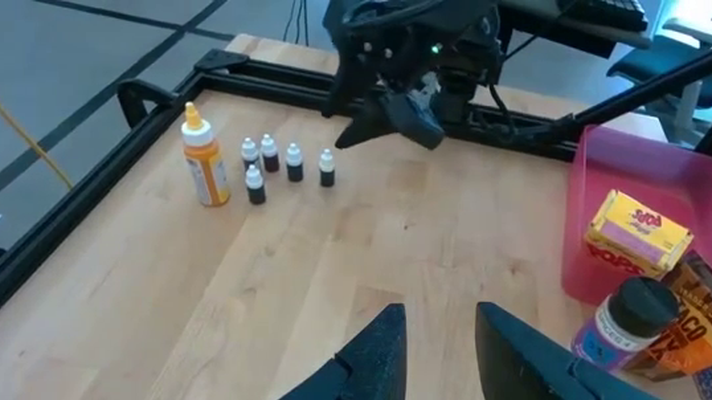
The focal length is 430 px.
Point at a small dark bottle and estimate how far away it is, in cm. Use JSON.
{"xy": [326, 159], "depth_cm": 50.2}
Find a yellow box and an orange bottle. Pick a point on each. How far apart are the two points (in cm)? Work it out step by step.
Yellow box: pixel (635, 239), depth ≈ 37.0 cm
Orange bottle: pixel (203, 156), depth ≈ 42.7 cm
Offset in the image plane ≈ 41.0 cm
Depth offset = 42.7 − 37.0 = 5.7 cm
Straight-line distance = √(offset in the image plane² + depth offset²) = √(41.0² + 5.7²) = 41.4 cm
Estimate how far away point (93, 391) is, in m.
0.338
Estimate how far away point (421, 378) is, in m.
0.380
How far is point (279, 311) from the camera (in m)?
0.405
